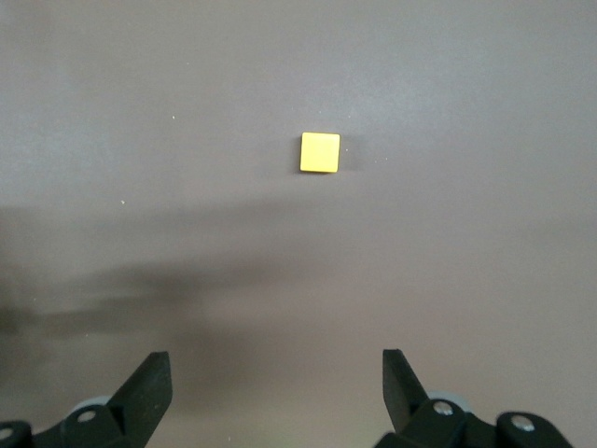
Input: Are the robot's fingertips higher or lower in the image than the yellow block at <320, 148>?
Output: lower
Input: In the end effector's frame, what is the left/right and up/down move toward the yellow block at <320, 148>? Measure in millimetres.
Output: right by 41 / up by 126
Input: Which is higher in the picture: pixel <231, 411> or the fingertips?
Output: the fingertips
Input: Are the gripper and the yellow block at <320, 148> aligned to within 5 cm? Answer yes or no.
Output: no
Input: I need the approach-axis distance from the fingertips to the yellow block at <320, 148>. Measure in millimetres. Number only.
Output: 351
